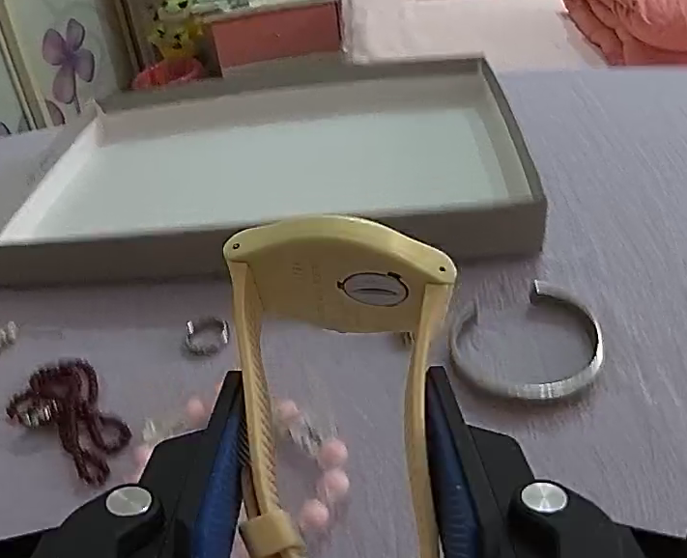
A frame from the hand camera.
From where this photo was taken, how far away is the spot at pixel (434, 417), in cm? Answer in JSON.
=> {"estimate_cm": 10.0}
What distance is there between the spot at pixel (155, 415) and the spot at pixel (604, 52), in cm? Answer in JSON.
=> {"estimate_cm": 132.8}
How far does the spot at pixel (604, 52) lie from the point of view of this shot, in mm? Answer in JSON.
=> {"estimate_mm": 1220}
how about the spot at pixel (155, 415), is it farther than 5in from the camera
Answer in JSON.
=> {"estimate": true}
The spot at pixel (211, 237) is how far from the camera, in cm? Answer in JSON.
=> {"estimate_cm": 28.9}
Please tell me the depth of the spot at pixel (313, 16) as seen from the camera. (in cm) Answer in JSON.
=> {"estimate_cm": 185.6}
